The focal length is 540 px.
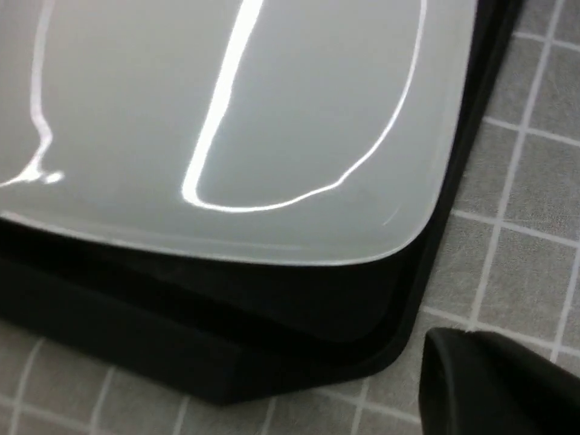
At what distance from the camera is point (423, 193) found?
25.8 cm

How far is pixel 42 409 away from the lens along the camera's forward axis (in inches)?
9.92

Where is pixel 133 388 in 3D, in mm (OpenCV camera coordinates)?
(-73, 80, 252)

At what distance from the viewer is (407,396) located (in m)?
0.251

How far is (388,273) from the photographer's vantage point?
0.843ft

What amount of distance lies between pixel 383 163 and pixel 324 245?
0.158ft

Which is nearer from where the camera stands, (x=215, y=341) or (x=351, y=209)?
(x=215, y=341)

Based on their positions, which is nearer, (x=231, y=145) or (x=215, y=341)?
(x=215, y=341)

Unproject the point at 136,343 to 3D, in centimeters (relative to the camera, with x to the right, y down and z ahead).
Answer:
(-6.5, 5.4, 22.9)

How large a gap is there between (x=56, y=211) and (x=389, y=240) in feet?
0.515

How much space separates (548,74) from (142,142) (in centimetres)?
20.1

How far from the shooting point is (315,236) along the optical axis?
0.256 m

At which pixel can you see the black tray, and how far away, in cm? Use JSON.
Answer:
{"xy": [176, 344], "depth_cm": 22.9}

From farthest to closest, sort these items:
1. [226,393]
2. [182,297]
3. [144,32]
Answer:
[144,32] → [182,297] → [226,393]

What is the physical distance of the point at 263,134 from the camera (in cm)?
26.4

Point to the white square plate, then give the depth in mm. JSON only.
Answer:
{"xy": [214, 120], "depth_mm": 267}

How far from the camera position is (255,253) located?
0.254 metres

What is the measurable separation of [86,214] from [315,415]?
142 mm

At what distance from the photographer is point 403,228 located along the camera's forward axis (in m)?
0.254
